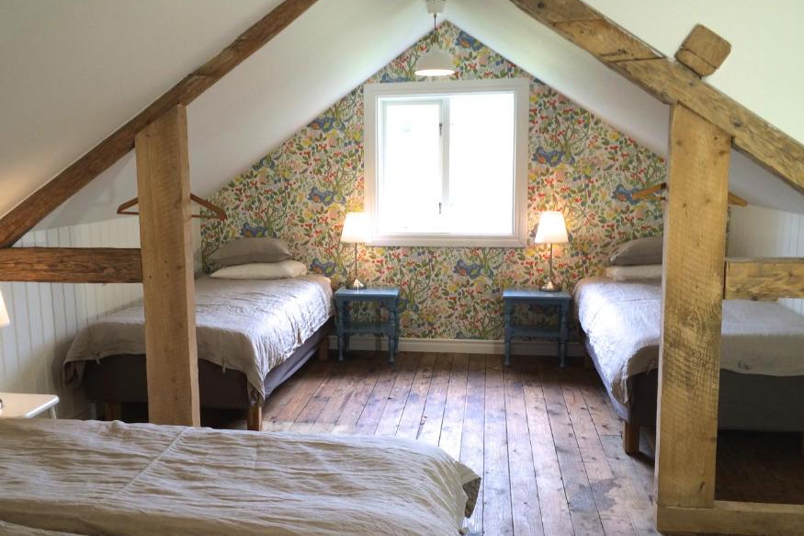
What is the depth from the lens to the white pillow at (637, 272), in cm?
521.5
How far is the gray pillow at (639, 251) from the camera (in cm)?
530.1
